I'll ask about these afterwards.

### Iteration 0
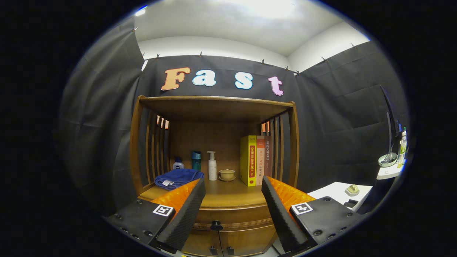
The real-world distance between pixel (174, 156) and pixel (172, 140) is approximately 13.3 centimetres.
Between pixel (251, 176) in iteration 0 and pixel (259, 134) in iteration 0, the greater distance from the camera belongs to pixel (259, 134) in iteration 0.

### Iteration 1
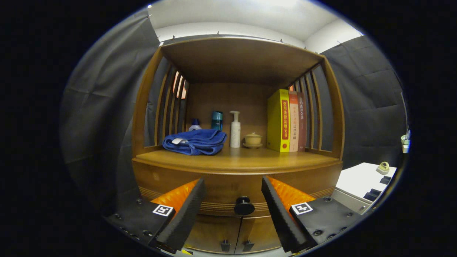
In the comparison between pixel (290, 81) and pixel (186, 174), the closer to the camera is pixel (186, 174).
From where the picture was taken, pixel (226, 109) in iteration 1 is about 77.5 centimetres away.
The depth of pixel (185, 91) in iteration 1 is 73.0 centimetres.
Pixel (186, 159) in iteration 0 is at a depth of 79.2 centimetres.
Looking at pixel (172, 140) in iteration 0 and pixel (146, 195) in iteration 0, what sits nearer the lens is pixel (146, 195) in iteration 0.
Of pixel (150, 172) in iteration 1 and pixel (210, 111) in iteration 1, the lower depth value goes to pixel (150, 172) in iteration 1.
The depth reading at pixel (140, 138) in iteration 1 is 32.7 centimetres.
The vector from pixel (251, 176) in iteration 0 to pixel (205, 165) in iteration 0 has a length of 34.1 centimetres.
